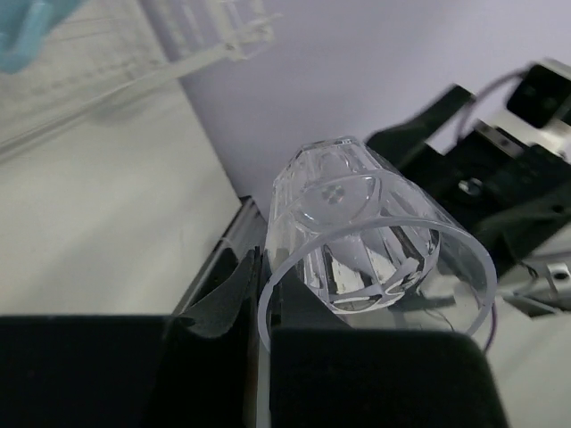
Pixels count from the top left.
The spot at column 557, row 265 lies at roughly 74 cm from the camera.
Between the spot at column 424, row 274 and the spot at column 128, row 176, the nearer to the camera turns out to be the spot at column 424, row 274.
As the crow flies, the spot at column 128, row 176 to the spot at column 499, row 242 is 47 cm.
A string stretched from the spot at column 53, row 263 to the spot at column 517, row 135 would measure 47 cm.
